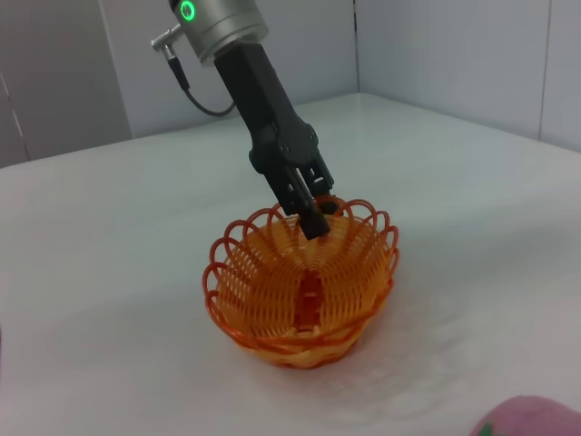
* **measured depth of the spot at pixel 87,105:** 1121 mm
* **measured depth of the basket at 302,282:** 364 mm
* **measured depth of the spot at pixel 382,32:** 880 mm
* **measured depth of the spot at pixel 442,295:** 360 mm
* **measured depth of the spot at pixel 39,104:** 1119 mm
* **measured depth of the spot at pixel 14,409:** 304 mm
